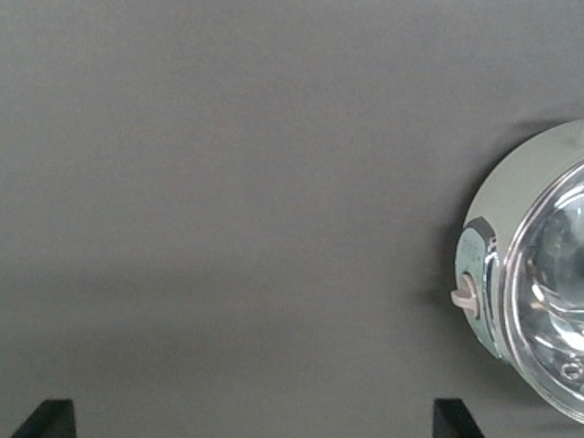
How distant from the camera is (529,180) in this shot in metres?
0.48

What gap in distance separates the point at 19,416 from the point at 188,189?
12.15 inches

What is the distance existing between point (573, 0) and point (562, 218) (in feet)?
0.65

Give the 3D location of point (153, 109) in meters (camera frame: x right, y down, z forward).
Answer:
(-0.131, -0.103, 0.570)

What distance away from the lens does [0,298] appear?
24.16 inches

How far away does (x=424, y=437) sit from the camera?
646 mm

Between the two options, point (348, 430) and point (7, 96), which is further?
point (348, 430)

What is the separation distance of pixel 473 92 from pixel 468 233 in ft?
0.44

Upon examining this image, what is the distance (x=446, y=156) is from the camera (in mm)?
579

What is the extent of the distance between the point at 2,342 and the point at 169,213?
0.740 ft

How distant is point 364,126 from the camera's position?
0.57 meters

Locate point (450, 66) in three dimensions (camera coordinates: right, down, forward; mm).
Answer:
(147, -140, 561)

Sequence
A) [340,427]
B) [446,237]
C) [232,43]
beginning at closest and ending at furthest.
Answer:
[232,43] < [446,237] < [340,427]

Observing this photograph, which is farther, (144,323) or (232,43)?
(144,323)

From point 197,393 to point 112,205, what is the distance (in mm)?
213

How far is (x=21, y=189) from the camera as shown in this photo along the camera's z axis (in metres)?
0.59

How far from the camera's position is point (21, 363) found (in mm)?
629

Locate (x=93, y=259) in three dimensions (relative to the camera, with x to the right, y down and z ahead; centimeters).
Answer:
(-19.7, 4.0, 60.4)

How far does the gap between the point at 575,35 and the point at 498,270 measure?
24.2 centimetres

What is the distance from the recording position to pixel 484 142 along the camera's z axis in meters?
0.58

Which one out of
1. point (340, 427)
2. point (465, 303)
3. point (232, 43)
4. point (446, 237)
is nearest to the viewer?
point (465, 303)

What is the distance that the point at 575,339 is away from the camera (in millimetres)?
539
